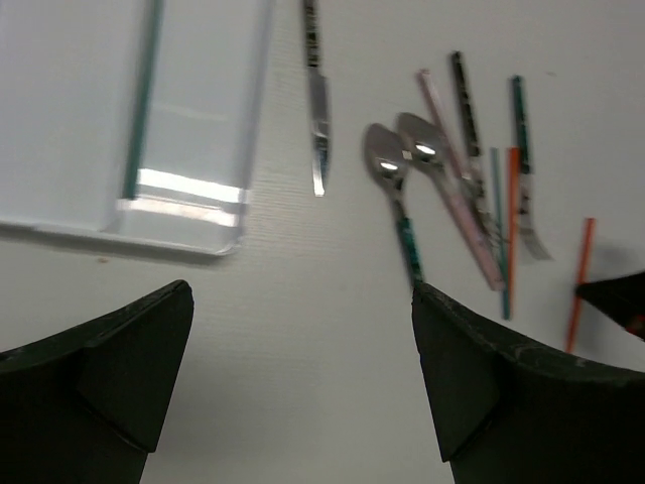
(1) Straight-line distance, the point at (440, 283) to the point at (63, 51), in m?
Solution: Roughly 0.381 meters.
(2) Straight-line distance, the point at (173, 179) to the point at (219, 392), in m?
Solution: Roughly 0.176 meters.
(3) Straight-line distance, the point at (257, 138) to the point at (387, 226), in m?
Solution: Roughly 0.146 meters.
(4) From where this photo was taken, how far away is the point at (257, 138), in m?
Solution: It's 0.344 meters away.
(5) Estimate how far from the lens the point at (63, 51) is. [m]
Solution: It's roughly 0.296 meters from the lens.
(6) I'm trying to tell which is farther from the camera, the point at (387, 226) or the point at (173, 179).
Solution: It's the point at (387, 226).
